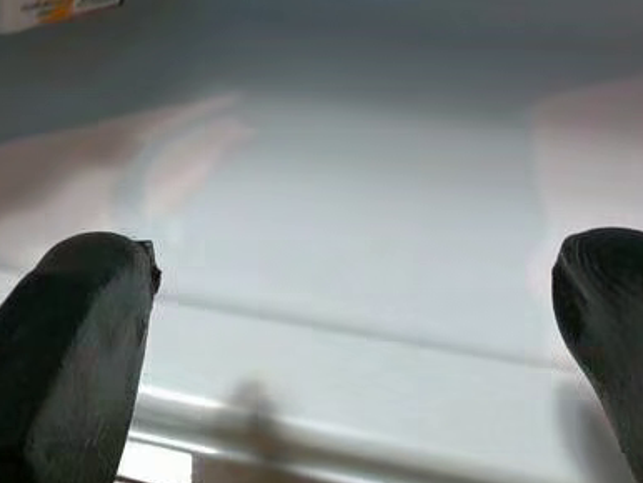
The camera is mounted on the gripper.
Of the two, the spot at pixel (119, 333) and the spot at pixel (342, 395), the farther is the spot at pixel (342, 395).
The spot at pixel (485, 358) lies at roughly 147 mm from the camera.
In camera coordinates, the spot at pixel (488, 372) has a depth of 144 mm.
